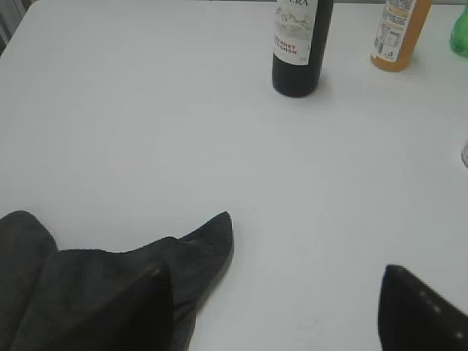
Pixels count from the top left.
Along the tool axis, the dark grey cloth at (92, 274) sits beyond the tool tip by 6.1 inches.
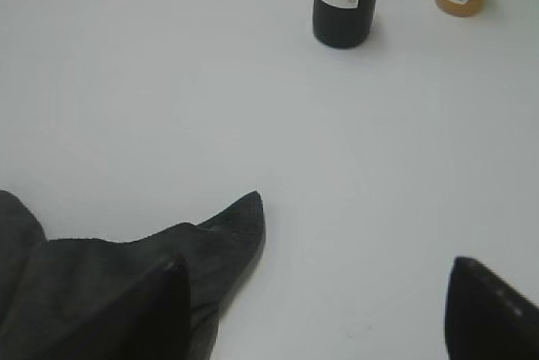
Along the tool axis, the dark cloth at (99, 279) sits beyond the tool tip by 6.0 inches.
